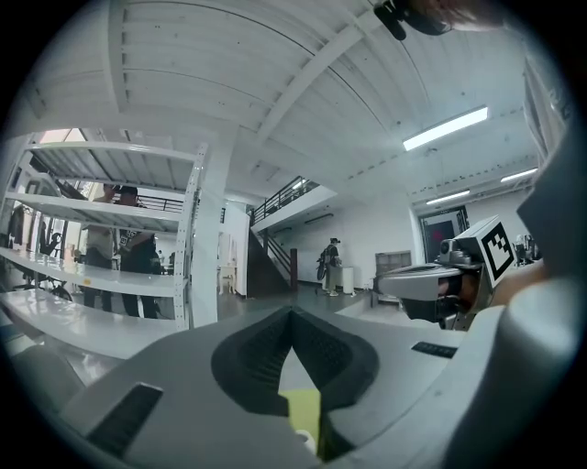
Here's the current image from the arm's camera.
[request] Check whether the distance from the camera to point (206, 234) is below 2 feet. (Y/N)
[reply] N
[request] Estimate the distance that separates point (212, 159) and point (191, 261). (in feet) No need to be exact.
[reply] Looks like 3 feet.
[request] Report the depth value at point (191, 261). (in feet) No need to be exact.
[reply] Looks like 3 feet.
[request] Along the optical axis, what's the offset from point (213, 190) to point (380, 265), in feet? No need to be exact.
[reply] Depth difference is 6 feet.
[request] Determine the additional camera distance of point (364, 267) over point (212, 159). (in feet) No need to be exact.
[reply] Looks like 7 feet.
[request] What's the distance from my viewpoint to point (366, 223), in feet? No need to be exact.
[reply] About 12 feet from the camera.
